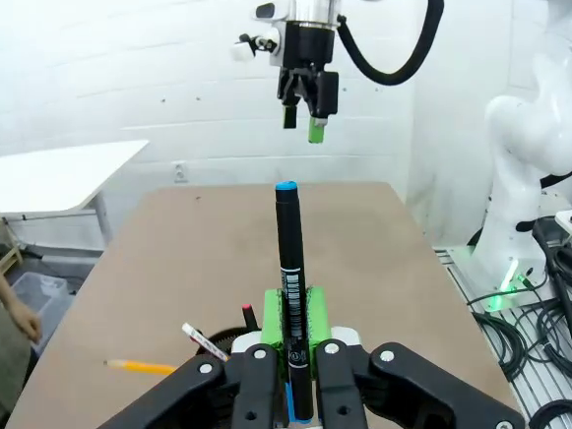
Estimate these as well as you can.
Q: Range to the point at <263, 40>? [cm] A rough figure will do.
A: 44
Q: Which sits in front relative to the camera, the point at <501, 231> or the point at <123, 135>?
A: point at <501, 231>
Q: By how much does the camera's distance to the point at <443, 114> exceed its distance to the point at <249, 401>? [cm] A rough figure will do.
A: 146
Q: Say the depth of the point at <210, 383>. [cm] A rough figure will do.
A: 9
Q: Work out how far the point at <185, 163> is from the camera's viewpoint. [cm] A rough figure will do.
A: 172
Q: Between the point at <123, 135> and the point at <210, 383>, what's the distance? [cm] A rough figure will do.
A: 182
